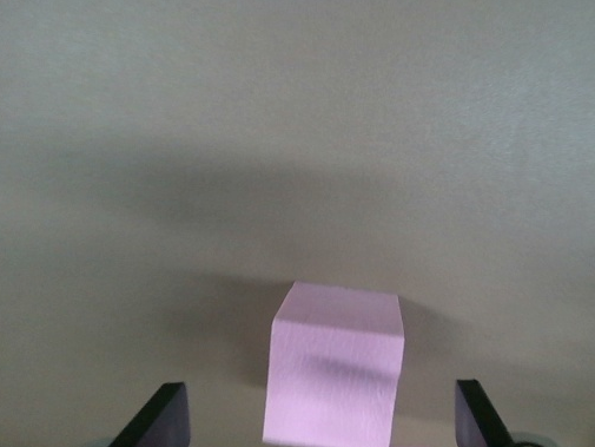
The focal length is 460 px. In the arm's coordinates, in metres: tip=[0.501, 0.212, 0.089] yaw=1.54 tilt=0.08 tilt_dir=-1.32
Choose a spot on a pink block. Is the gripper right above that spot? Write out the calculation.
Pink block: pixel (338, 340)
Spot straight below the gripper: (332, 351)
Error right in the image ~ 0.003 m
Error up in the image ~ 0.005 m
Image right, in the arm's axes = (cos(yaw), sin(yaw)) = (cos(1.54), sin(1.54)) = (0.031, 1.000)
Image up, in the arm's axes = (-sin(yaw), cos(yaw)) = (-1.000, 0.031)
Move = error right * image right + error up * image up = 0.003 * (0.031, 1.000) + 0.005 * (-1.000, 0.031) = (-0.005, 0.003) m
New position = tip + move = (0.501, 0.212) + (-0.005, 0.003) = (0.496, 0.215) m
Length of the move = sqrt((-0.005)**2 + 0.003**2) = 0.006 m
Lined up (within 0.02 m)? 0.006 < 0.02, so yes
